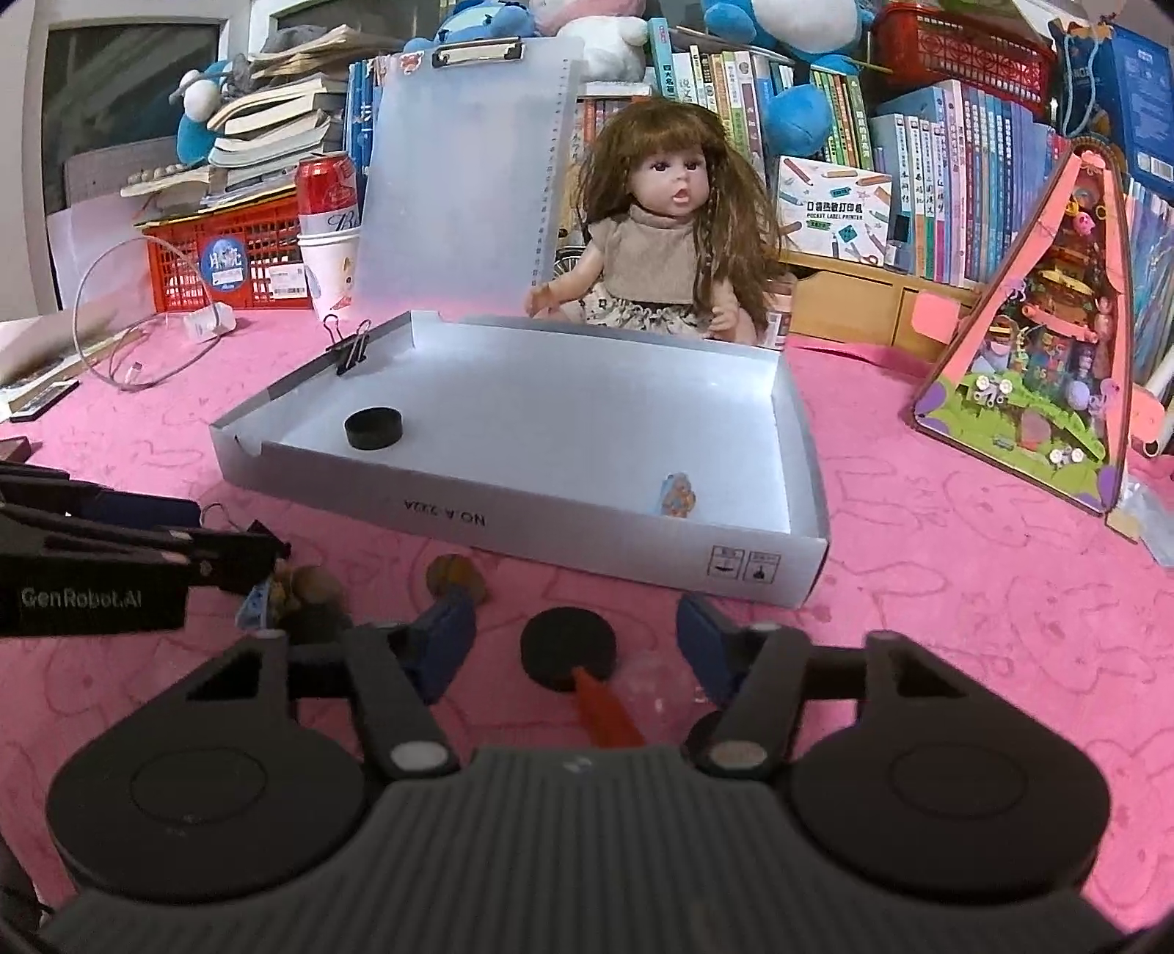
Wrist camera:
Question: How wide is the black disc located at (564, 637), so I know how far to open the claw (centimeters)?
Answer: Around 3.3 centimeters across.

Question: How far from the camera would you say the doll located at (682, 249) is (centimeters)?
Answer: Somewhere near 43.2 centimeters.

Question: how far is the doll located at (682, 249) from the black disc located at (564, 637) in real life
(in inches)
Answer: Best guess: 14.1 inches.

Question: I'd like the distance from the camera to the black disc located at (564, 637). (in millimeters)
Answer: 184 millimeters.

